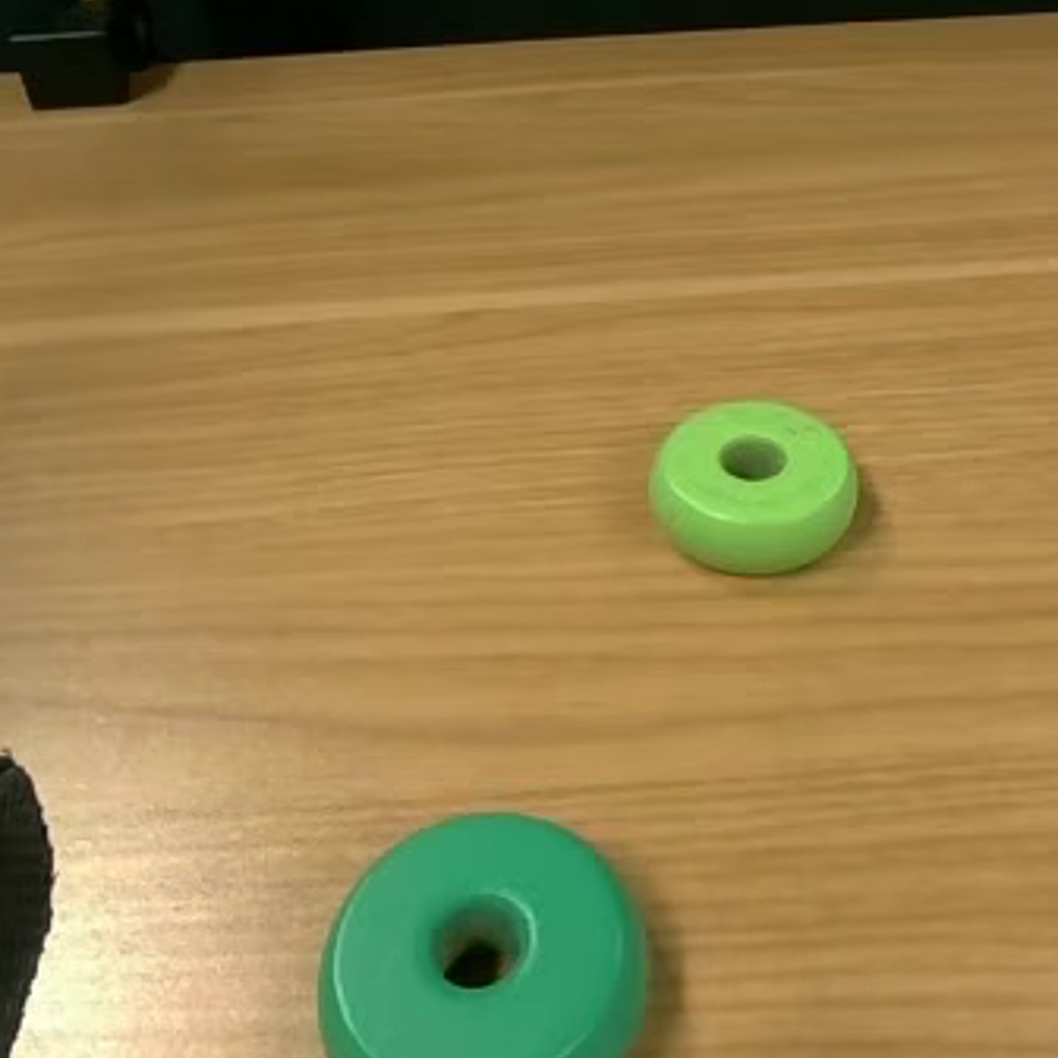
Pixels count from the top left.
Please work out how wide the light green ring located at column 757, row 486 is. 0.052 m
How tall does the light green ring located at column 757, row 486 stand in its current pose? 0.021 m
